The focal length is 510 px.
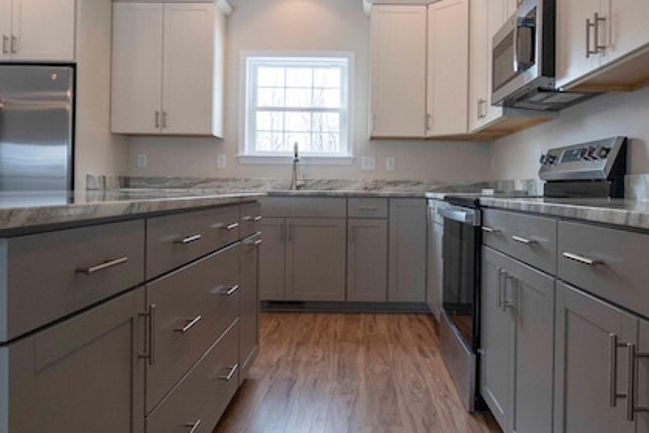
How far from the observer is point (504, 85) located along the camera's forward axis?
258 cm

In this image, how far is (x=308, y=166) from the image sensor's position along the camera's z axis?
445cm

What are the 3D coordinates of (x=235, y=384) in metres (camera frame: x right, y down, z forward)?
(-0.37, 0.70, 2.24)

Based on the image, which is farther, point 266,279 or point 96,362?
point 266,279

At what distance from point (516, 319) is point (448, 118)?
2.46m

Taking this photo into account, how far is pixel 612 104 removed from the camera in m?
2.16

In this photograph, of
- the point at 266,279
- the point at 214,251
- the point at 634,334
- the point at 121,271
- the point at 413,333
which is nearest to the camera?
the point at 634,334

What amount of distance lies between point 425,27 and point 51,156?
2.91 metres

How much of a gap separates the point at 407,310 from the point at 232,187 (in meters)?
1.80

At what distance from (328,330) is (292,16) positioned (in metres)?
2.67

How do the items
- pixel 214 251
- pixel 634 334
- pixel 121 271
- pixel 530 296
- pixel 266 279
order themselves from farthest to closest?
pixel 266 279 > pixel 214 251 > pixel 530 296 > pixel 121 271 > pixel 634 334

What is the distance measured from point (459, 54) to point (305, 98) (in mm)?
1431

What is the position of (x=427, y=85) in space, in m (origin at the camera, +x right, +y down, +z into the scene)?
(0.82, -1.04, 3.96)

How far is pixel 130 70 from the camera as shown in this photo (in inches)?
163

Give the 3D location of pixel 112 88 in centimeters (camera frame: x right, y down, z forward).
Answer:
(-167, -102, 417)

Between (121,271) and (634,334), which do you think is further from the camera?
(121,271)

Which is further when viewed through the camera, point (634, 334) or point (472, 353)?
point (472, 353)

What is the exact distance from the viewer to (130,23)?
4.13 m

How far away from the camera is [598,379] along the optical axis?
109 cm

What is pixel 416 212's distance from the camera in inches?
150

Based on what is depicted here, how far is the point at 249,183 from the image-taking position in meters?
4.48

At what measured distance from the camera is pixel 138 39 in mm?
4131

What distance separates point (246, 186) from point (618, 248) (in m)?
3.72
